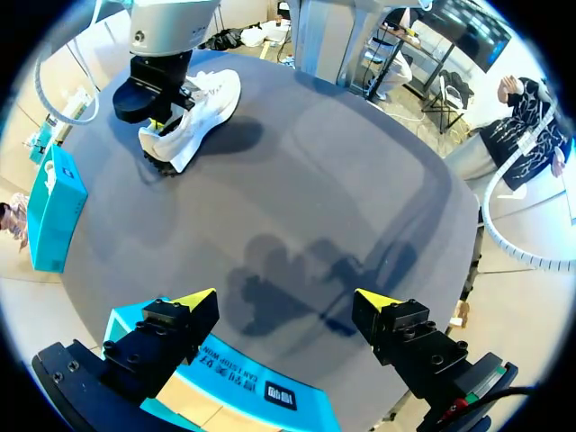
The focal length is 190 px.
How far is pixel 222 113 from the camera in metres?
0.352

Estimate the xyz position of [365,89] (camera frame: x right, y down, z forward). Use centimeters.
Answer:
(75.0, -123.4, 137.6)

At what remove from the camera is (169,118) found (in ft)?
0.835

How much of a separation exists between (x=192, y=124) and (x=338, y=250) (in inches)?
13.89

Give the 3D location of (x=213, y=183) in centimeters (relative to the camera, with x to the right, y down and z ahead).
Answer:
(-13.7, -6.9, 33.7)

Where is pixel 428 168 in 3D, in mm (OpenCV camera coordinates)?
(361, -130, 372)

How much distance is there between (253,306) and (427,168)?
1.636 feet

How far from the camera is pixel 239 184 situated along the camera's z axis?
0.338 metres

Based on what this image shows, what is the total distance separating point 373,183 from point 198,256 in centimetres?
36.1

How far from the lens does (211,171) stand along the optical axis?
34.2 cm

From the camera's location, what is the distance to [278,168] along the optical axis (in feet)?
1.142

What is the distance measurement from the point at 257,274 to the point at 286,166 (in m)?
0.203

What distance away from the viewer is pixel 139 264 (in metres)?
0.294

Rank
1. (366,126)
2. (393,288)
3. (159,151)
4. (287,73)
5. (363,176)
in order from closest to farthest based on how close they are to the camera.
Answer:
1. (159,151)
2. (393,288)
3. (363,176)
4. (366,126)
5. (287,73)

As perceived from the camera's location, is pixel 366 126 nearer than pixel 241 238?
No

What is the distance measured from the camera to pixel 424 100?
1476mm

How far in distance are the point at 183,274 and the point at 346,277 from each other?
29.0 centimetres

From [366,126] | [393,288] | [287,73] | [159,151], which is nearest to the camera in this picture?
[159,151]

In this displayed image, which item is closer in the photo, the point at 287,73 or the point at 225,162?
the point at 225,162

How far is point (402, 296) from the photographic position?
1.003ft

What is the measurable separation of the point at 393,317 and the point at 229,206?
310mm

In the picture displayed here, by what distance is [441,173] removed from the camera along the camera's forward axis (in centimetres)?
37.3
